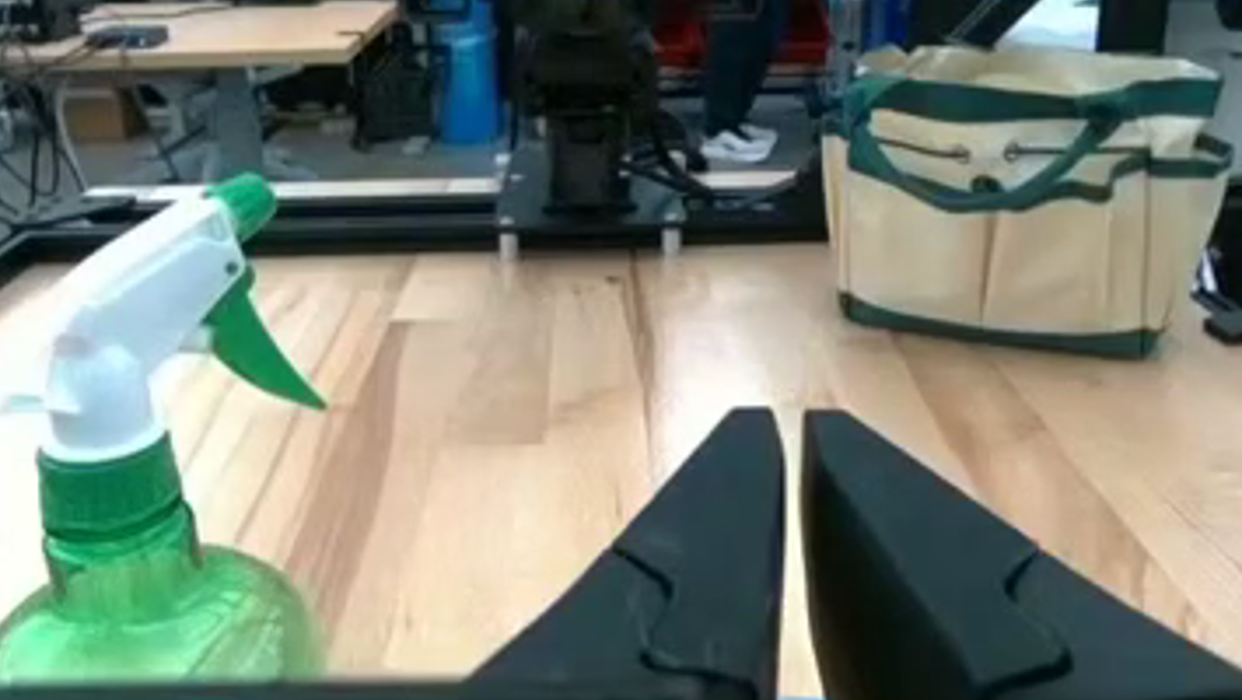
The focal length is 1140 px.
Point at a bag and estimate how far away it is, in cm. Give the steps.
Pixel: (1019, 162)
Edge pixels: (828, 190), (1215, 210)
Apparent size = sqrt((1215 - 828)^2 + (210 - 190)^2) = 388 px
Real size ≈ 19.7 cm
Distance from the camera = focal length * real size / apparent size = 1140 * 19.7 / 388 = 57.9 cm
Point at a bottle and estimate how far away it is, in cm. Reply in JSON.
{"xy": [159, 610], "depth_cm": 26.2}
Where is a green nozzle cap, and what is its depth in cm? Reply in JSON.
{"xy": [103, 495], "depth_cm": 25.8}
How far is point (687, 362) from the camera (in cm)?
59.4
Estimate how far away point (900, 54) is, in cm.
62.8
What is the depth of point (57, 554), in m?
0.26
